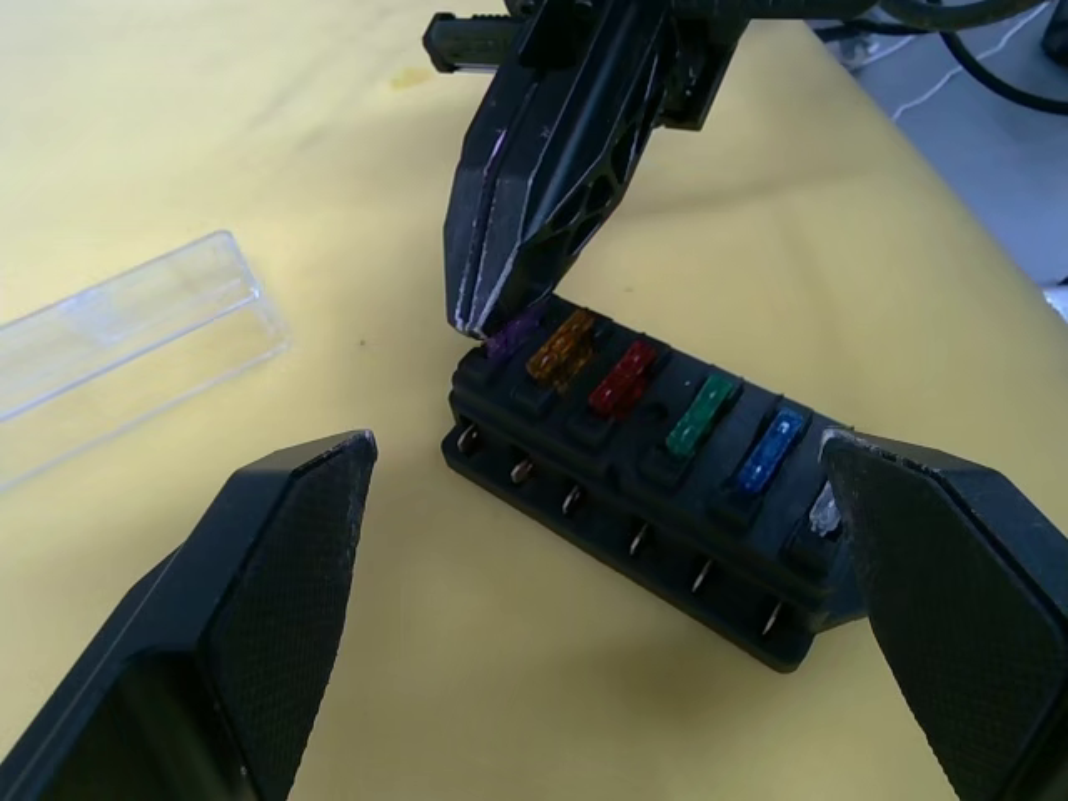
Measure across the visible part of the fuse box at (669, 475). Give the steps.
Real span ≈ 4.9 cm
Opposite edges: (613, 566), (732, 375)
Apparent span = √((732 - 613)² + (566 - 375)²) = 225 px
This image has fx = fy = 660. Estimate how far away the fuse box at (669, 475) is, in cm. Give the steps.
Distance from the camera = focal length · real span / apparent span = 660 · 4.9 / 225 = 14.4 cm
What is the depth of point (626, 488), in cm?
13.7
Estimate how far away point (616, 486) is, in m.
0.140
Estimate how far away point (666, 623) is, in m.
0.144
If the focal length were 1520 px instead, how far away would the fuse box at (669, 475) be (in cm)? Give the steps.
Distance from the camera = focal length · real span / apparent span = 1520 · 4.9 / 225 = 33.1 cm
